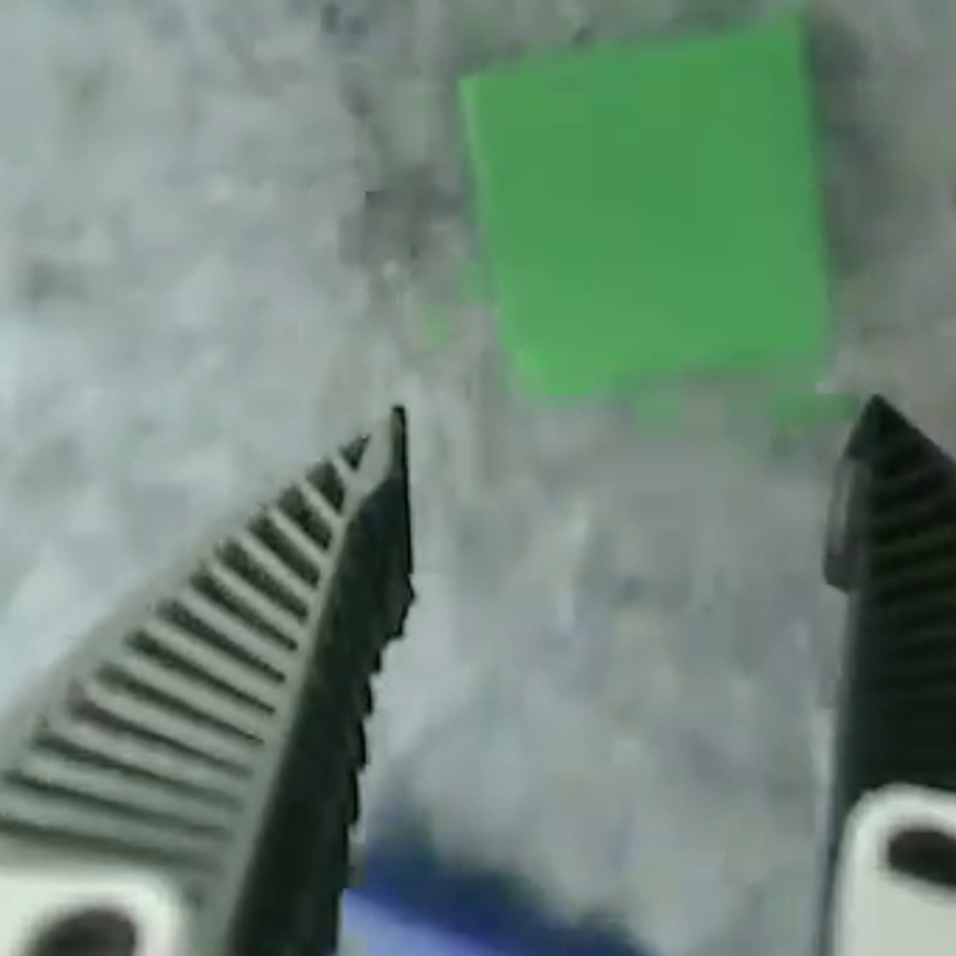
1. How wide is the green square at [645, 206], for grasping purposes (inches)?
1.4 in wide.
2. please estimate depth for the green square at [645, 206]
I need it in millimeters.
Roughly 130 mm.
